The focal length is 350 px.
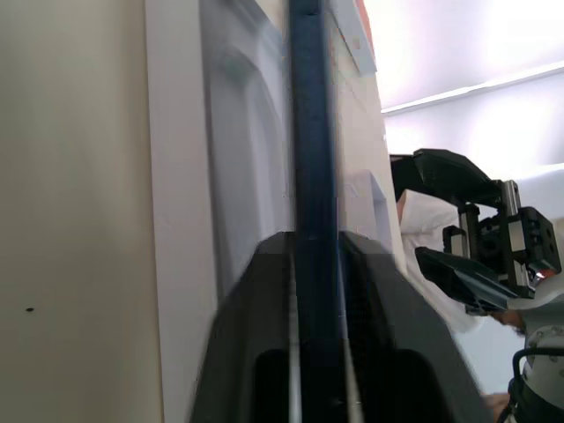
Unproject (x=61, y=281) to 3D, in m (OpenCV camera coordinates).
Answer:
(-0.055, 0.017, 0.087)

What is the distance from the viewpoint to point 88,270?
0.093 meters

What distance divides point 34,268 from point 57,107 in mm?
43

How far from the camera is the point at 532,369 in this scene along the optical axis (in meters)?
0.268

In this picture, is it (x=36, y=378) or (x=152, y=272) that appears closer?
(x=36, y=378)

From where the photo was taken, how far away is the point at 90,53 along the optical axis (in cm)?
10.3

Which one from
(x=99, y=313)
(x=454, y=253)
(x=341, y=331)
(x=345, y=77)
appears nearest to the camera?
(x=341, y=331)

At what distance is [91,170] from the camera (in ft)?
0.321

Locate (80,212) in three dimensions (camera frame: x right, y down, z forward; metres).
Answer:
(-0.055, 0.000, 0.094)

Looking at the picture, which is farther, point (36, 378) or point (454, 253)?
point (454, 253)

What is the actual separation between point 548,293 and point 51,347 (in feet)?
0.797

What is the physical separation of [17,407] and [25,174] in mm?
52

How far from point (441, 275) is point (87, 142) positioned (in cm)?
18.9

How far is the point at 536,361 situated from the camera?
0.266m

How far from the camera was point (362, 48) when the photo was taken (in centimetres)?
49.1

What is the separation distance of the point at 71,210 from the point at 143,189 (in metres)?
0.024

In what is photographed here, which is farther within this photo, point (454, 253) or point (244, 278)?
point (454, 253)

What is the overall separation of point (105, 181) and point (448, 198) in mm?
205

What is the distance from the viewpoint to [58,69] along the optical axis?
0.307ft

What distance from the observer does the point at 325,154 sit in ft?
0.274

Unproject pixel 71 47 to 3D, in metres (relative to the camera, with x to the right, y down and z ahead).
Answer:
(-0.060, -0.048, 0.098)

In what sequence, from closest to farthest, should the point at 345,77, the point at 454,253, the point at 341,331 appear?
the point at 341,331
the point at 454,253
the point at 345,77

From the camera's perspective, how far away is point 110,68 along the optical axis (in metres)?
0.108
